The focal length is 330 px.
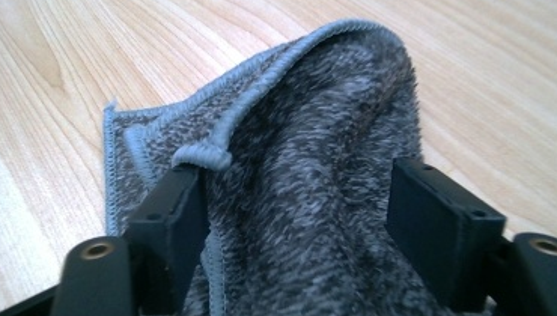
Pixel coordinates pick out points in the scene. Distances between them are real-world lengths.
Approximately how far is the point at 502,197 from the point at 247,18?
6.70 inches

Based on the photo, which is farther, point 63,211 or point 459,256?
point 63,211

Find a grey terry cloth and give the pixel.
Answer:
(306,203)

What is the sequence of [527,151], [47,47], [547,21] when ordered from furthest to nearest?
1. [547,21]
2. [47,47]
3. [527,151]

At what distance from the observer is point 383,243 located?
4.41 inches

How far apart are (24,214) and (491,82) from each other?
0.802 feet

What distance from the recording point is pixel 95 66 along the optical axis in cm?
18.0

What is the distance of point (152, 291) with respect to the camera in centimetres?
6.6

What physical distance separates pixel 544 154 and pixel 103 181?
213mm

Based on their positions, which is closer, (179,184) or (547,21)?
(179,184)

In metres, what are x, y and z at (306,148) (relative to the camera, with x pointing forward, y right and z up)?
(0.098, 0.008, 0.003)

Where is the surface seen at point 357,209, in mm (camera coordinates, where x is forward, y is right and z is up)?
(120, 29, -19)

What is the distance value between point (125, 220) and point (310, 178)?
0.082 m

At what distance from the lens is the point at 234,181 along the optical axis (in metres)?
0.099

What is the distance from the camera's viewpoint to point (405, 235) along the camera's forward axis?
0.089m

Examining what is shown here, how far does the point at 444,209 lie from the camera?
0.073 metres

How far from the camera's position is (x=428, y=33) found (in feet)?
0.671

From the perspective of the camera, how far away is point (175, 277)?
6.7 cm
